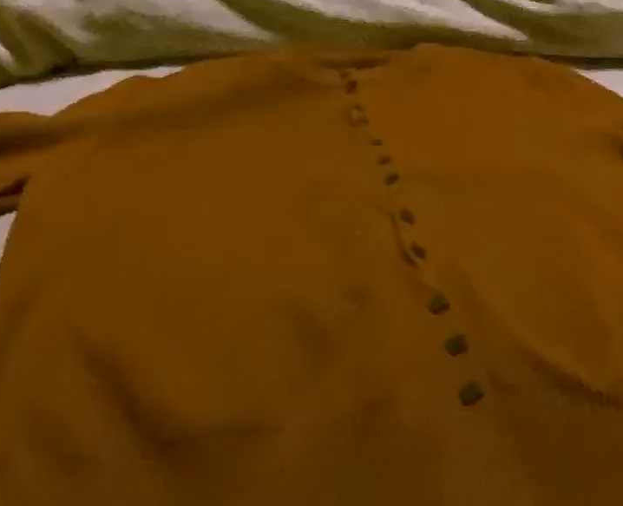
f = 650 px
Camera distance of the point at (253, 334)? about 30.7cm
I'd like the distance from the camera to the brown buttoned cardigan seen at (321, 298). about 32.4cm
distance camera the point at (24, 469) about 24.8cm
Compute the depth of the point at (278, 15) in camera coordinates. about 61.3cm
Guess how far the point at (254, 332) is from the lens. about 30.8cm
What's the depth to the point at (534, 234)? about 36.8cm
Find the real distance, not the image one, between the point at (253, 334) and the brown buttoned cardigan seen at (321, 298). about 4.0cm
